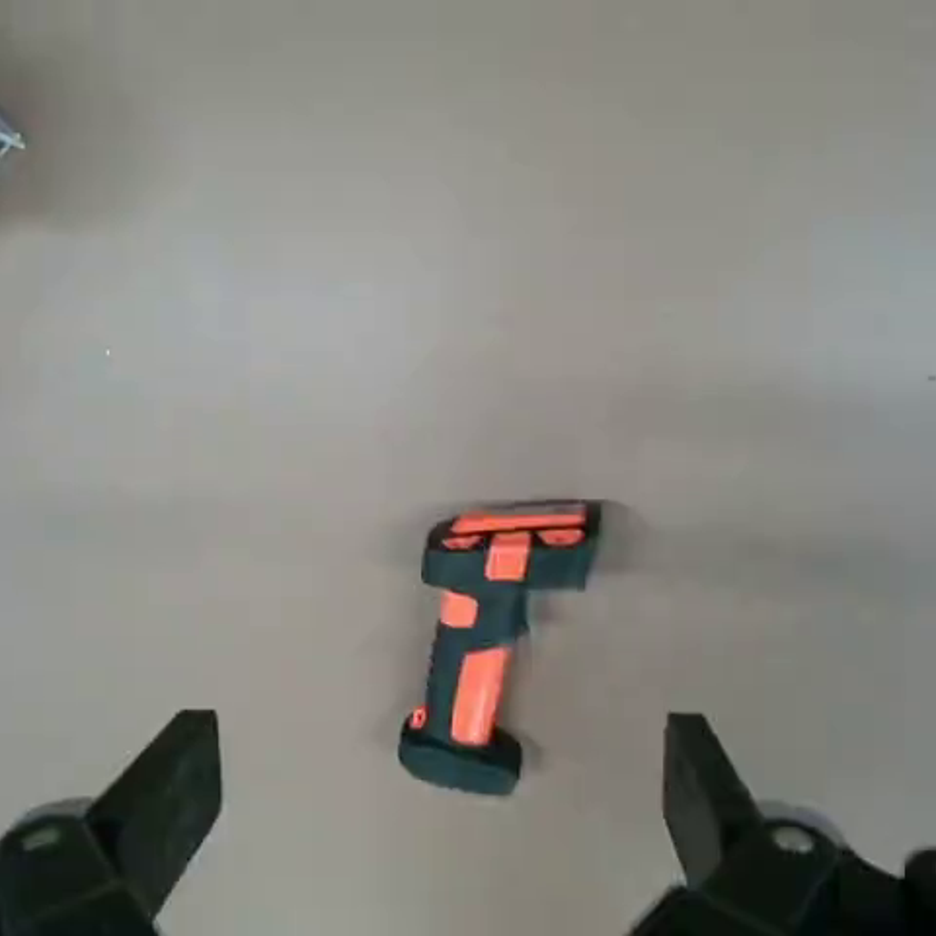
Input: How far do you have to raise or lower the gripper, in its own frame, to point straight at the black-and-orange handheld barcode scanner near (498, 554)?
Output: Down by 26 mm
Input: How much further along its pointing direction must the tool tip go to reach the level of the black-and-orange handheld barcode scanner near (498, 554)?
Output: Roughly 268 mm
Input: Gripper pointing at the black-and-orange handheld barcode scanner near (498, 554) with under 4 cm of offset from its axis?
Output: Yes
